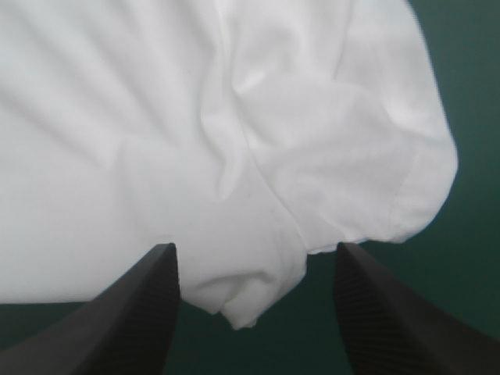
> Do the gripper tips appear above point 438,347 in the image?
Yes.
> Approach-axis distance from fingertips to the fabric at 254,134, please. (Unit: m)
0.097 metres.
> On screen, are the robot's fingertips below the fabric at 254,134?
Yes.
